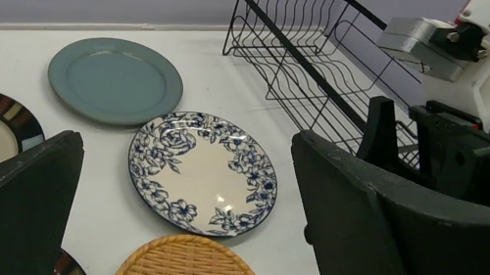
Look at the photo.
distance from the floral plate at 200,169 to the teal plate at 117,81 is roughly 21.0 centimeters
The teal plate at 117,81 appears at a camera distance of 64.0 centimeters.
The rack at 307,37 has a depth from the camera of 99.4 centimeters.
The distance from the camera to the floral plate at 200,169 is 55.0 centimeters.
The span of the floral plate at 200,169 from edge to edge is 21.3 centimeters.
